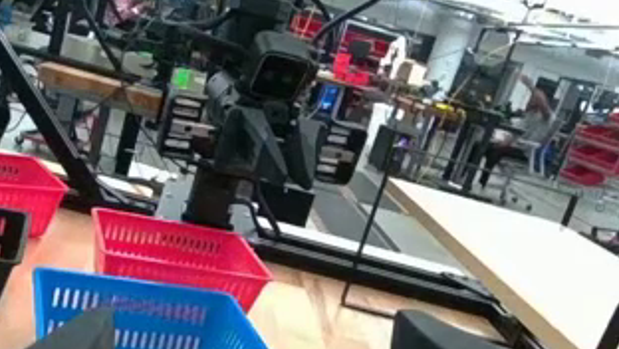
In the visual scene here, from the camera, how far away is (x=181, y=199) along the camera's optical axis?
80.1cm

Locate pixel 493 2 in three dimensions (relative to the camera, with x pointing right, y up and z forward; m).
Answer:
(1.067, 1.015, 4.242)

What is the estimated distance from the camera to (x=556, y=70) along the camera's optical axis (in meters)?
4.324

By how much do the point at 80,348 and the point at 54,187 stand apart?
60.5 cm

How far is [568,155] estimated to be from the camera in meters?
3.901

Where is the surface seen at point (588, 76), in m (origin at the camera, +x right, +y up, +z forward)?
(1.651, 0.576, 4.330)

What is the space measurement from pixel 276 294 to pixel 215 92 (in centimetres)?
23.0

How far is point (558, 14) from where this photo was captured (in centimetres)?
426.5

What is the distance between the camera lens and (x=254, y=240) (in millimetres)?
772

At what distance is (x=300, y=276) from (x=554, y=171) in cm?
341.4

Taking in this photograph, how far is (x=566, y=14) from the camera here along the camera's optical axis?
427.4cm

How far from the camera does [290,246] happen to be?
0.800m

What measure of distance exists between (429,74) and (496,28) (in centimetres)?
45.1

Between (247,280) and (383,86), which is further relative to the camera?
(383,86)

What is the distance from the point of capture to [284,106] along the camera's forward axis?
56.3 cm

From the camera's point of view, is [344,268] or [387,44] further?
[387,44]

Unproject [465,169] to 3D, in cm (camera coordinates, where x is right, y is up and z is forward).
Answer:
(85.1, 1.6, 385.9)

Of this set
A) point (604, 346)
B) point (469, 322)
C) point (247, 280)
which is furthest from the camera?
point (469, 322)

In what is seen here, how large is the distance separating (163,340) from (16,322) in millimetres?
114

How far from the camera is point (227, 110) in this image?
1.822ft

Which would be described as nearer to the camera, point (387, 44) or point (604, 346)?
point (604, 346)

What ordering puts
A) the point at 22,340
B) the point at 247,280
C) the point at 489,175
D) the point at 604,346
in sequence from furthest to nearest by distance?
1. the point at 489,175
2. the point at 247,280
3. the point at 22,340
4. the point at 604,346

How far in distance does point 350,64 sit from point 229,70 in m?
3.568
